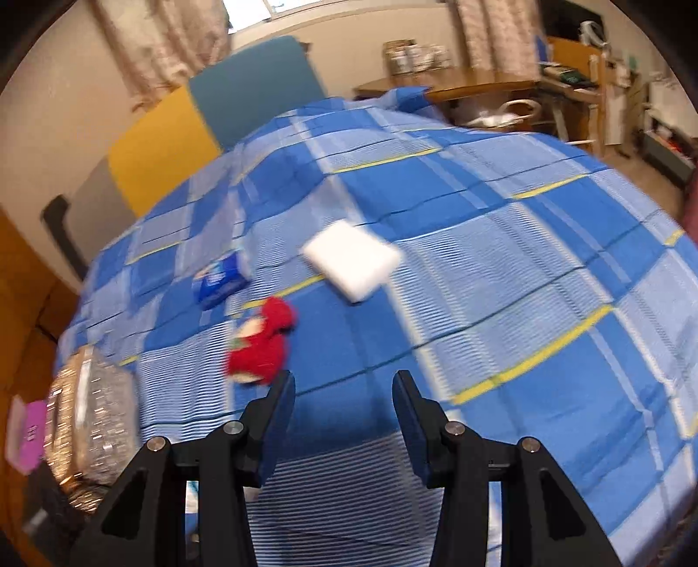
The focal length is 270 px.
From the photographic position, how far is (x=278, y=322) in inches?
8.68

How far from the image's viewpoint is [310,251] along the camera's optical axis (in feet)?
0.88

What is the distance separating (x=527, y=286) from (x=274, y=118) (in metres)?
0.75

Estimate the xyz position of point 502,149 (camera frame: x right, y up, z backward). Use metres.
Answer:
(0.238, 0.232, -0.300)

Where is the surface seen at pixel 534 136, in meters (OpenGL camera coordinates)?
(0.327, 0.288, -0.303)

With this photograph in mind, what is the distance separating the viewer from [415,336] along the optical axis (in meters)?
0.20

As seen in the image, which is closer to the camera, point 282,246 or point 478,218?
point 478,218

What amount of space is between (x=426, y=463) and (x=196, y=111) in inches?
37.51

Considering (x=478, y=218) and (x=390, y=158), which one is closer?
(x=478, y=218)

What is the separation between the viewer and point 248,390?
0.22 meters

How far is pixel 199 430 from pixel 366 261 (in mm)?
219

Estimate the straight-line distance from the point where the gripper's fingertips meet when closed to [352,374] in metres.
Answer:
0.07

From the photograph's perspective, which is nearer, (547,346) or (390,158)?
(547,346)

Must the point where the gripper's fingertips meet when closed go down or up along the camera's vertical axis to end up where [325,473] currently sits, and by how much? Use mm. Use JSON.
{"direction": "down", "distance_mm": 77}

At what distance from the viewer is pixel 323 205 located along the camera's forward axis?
33.3cm

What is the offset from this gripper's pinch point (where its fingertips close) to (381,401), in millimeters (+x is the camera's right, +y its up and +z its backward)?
(26, -30, -46)

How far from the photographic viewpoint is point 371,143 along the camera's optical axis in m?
0.36

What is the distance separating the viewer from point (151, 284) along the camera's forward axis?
17.98 inches

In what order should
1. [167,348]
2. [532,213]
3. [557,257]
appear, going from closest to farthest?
[557,257] → [532,213] → [167,348]

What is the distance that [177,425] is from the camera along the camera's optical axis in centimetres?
21.4

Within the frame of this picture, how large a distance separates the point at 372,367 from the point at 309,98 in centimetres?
83.5

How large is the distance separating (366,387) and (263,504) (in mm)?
120

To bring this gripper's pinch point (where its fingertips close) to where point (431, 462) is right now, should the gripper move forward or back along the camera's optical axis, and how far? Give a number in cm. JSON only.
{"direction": "back", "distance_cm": 6.4}

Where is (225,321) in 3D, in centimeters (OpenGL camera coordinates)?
(-13.0, -1.9, -27.6)

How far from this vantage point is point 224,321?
27.8cm

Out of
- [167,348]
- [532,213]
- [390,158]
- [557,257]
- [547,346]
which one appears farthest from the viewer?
[390,158]

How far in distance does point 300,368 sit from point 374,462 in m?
0.10
